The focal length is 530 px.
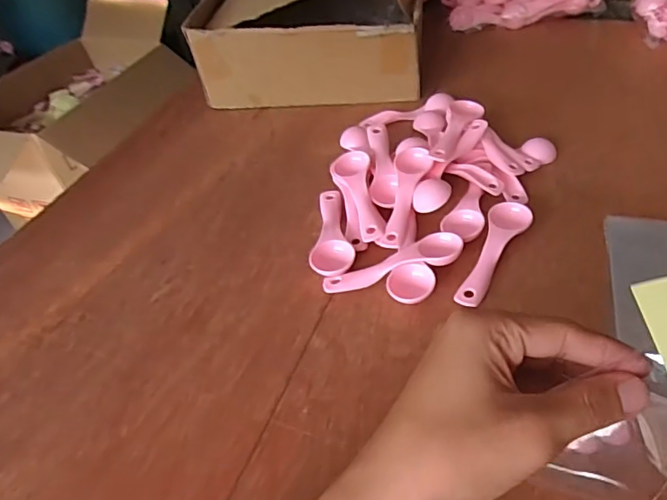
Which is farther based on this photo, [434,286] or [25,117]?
[25,117]

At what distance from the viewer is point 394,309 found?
0.407m

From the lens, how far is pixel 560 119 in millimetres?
557

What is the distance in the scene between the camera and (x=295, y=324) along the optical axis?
0.418m

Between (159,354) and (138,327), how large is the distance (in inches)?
1.40

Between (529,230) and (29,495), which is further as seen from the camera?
(529,230)

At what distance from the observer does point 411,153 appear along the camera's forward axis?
501 millimetres

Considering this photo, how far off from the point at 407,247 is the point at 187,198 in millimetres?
248

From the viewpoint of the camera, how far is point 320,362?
1.280ft

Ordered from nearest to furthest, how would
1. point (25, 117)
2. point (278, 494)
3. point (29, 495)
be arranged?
point (278, 494), point (29, 495), point (25, 117)

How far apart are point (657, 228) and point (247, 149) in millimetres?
433

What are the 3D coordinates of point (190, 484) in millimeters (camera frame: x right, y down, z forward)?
(-85, 142, 343)

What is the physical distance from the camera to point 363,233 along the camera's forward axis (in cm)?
46.2

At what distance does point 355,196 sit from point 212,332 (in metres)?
0.170

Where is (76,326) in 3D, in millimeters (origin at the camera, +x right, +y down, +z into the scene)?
(-203, 61, 462)

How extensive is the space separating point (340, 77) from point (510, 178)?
0.839 ft

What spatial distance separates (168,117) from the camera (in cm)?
71.6

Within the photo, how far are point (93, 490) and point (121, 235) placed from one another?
247 mm

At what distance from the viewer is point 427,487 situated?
0.669 feet

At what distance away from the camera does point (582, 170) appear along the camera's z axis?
0.487 m

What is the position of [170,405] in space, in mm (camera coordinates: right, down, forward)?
(-109, 106, 385)

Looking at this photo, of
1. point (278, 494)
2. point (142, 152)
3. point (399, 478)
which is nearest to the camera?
point (399, 478)

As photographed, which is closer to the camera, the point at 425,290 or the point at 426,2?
the point at 425,290
